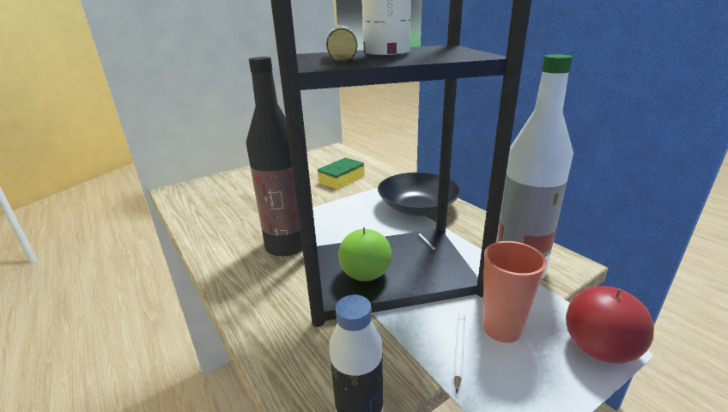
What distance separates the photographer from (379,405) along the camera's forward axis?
373 mm

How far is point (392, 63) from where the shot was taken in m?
0.395

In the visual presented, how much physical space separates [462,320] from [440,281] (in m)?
0.070

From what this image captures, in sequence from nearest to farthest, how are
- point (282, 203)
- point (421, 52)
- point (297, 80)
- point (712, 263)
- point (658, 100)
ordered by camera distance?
point (297, 80)
point (421, 52)
point (282, 203)
point (658, 100)
point (712, 263)

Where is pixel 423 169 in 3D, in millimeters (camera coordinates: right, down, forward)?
(210, -128, 1380)

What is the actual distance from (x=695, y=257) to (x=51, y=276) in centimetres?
266.0

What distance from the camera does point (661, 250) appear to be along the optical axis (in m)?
0.826

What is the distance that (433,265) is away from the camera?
57.9 centimetres

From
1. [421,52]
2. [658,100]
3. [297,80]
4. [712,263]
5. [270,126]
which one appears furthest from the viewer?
[712,263]

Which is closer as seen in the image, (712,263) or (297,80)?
(297,80)

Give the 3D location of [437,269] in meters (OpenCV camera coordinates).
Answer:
(0.107, 0.093, 0.570)

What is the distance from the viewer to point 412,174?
82.9 cm

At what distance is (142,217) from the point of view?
81.45 inches

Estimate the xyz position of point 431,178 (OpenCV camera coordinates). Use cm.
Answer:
(14.1, -5.7, 82.1)

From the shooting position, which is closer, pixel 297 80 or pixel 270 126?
pixel 297 80

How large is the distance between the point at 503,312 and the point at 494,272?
5.3 cm

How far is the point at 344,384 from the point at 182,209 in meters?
0.603

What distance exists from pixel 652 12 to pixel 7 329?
2049 millimetres

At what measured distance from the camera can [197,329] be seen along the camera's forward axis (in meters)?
1.105

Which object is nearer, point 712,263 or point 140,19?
point 140,19

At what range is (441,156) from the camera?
60.7 centimetres

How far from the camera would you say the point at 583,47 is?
2.739 feet

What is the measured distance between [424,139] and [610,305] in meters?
0.980
